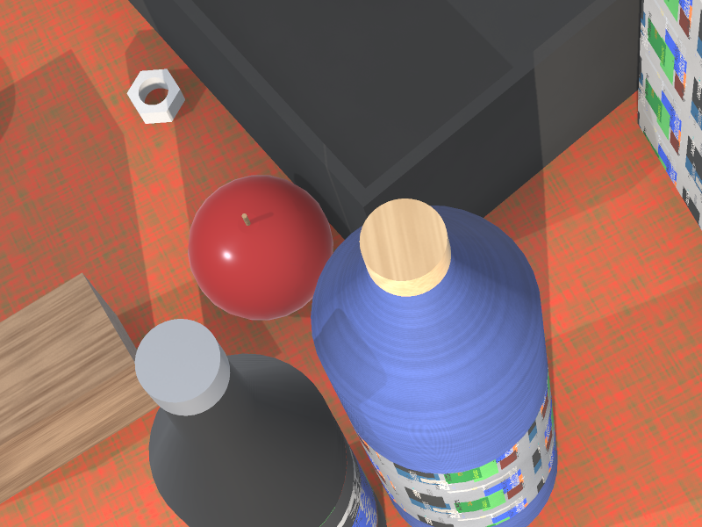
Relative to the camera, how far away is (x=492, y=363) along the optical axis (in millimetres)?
660

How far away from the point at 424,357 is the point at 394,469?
12.5 cm

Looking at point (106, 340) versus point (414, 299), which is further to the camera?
point (106, 340)

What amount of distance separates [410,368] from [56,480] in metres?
0.334

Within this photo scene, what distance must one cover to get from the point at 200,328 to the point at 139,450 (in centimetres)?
31.9

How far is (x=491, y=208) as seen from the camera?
94.4 centimetres

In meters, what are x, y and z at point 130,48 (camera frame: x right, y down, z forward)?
(-0.123, -0.120, 1.008)

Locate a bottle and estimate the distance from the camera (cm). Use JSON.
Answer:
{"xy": [246, 438], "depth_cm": 67.4}

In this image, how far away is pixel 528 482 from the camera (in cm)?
81.6

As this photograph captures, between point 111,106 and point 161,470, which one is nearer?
point 161,470

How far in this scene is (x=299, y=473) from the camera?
0.703m

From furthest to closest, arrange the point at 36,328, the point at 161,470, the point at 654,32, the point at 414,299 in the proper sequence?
the point at 36,328 → the point at 654,32 → the point at 161,470 → the point at 414,299

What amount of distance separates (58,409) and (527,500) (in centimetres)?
22.8

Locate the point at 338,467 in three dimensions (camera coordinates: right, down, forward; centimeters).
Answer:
(-0.5, 8.3, 73.4)

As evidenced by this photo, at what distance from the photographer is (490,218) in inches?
37.20

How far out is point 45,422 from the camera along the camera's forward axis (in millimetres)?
872

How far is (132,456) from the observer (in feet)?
3.039

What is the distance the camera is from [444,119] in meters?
0.964
